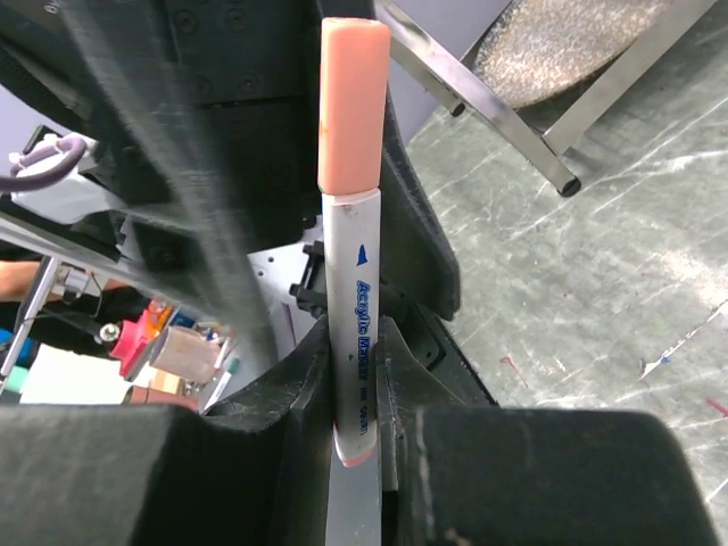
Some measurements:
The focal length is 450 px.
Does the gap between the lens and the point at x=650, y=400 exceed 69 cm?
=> no
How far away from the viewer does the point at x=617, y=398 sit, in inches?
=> 13.6 in
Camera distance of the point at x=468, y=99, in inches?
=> 14.8 in
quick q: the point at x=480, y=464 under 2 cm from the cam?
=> no
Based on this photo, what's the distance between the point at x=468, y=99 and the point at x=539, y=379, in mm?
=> 253 mm
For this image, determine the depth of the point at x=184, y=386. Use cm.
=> 101.1 cm
